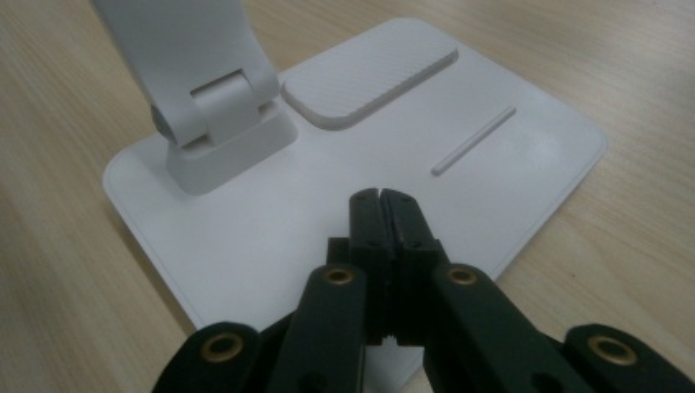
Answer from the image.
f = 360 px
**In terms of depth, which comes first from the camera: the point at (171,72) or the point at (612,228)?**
point at (171,72)

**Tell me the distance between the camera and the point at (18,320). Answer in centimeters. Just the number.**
11.1

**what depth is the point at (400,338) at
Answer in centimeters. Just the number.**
7.7

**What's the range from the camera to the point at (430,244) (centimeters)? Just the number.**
7.6

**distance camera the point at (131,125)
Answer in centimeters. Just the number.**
16.3

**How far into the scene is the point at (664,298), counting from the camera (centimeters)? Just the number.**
12.1

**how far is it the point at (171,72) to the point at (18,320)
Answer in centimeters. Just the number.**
9.1

